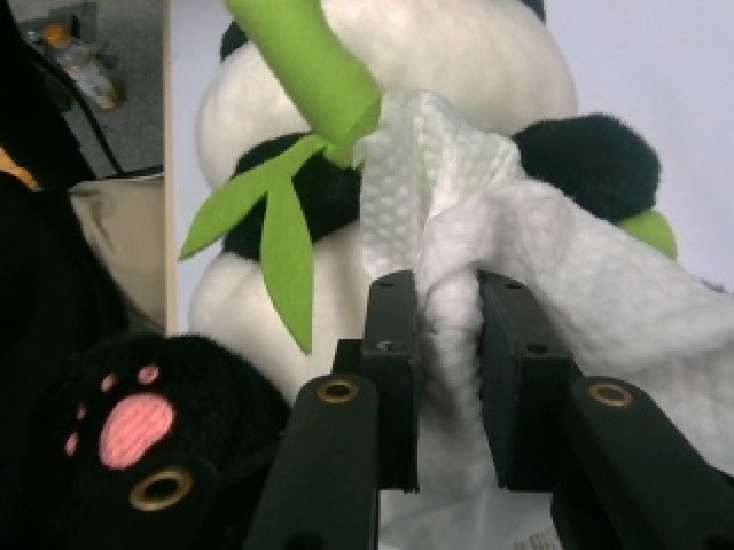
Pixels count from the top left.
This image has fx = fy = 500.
the green bamboo stalk at (310, 56)-the spot at (567, 470) closer to camera: spot at (567, 470)
the green bamboo stalk at (310, 56) / the spot at (567, 470) distance (mm): 100
the crumpled white wipe at (599, 285) camera depth (mm): 90
proximity winner the spot at (125, 381) vs the spot at (404, 413): spot at (404, 413)
nearer item, the spot at (30, 129) vs the spot at (599, 173): spot at (599, 173)
